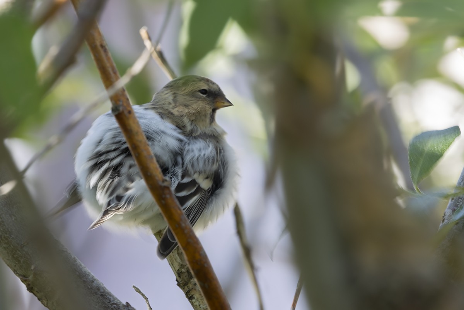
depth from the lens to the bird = 0.354 meters
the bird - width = 0.069 meters
